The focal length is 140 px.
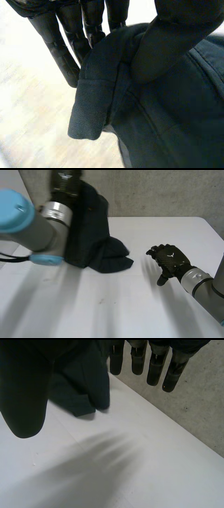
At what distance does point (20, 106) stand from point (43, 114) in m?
0.110

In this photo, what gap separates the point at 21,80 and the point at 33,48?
0.542ft

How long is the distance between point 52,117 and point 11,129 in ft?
0.573

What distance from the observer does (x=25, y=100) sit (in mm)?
589

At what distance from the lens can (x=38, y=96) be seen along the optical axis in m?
0.593

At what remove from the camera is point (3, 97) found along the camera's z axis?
23.41 inches

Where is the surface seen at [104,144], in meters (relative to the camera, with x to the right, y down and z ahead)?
(-0.031, 0.232, 0.534)

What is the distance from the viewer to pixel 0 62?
0.637 meters

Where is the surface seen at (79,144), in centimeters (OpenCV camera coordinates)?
(-13.0, 23.2, 53.6)

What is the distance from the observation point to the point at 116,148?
1.736 feet

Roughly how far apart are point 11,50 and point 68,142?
1.690 feet

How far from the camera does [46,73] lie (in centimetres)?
62.1

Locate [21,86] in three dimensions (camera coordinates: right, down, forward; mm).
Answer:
(-403, 5, 607)

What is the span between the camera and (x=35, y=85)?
60.7 centimetres

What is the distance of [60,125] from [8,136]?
21.4 centimetres

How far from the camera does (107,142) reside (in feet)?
1.758

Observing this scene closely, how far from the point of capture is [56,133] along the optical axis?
0.549 metres

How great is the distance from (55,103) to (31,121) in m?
0.121
